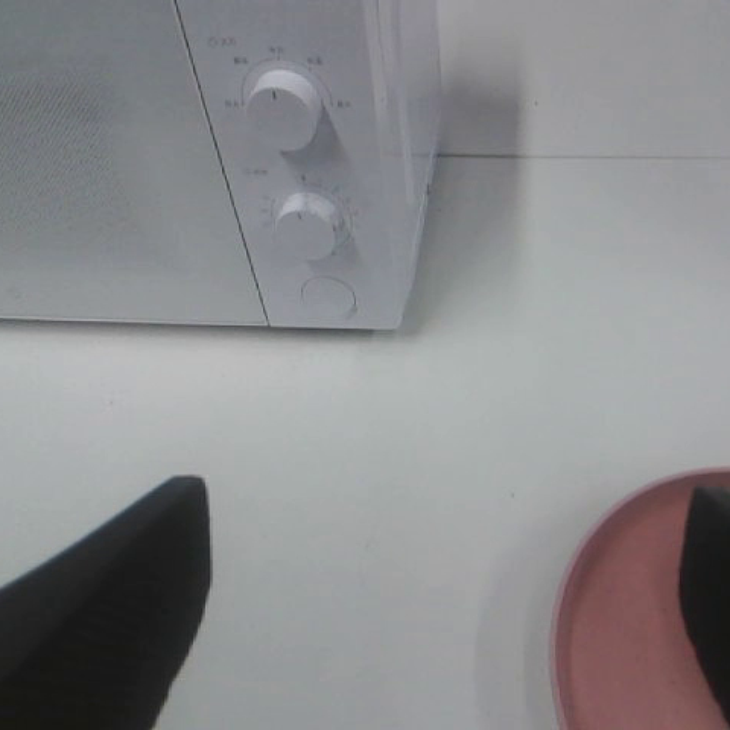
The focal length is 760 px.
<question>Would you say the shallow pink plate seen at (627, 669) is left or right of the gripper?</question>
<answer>right</answer>
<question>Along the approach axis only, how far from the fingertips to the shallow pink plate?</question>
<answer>approx. 18.2 centimeters</answer>
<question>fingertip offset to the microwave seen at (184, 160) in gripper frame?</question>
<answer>14.5 centimeters to the left; 1.2 centimeters up; 34.1 centimeters forward</answer>
